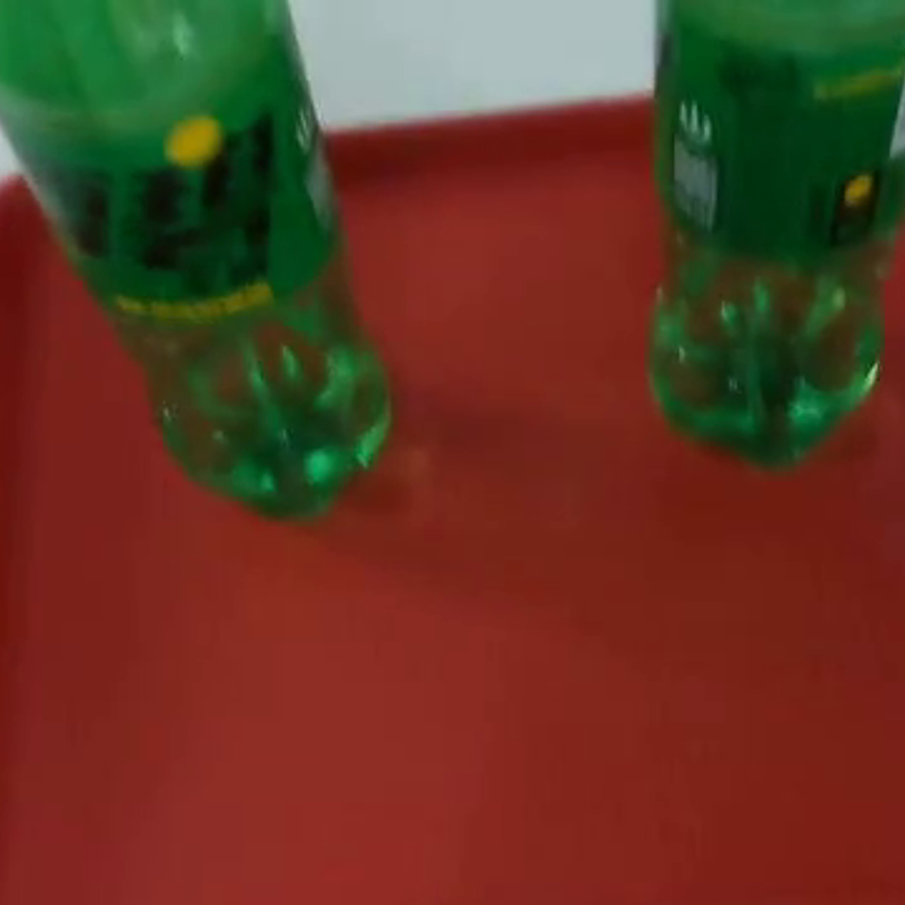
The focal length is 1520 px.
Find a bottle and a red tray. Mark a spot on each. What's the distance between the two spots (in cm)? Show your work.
Bottle: pixel (159, 119), depth ≈ 29.2 cm
Red tray: pixel (592, 678), depth ≈ 40.5 cm
Gap across the image ≈ 14.1 cm
Depth gap = 40.5 − 29.2 = 11.3 cm
Total distance = √(gap across the image² + depth gap²) = √(14.1² + 11.3²) = 18.1 cm
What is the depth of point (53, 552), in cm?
43.6
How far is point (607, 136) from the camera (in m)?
0.469
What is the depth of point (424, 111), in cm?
49.2
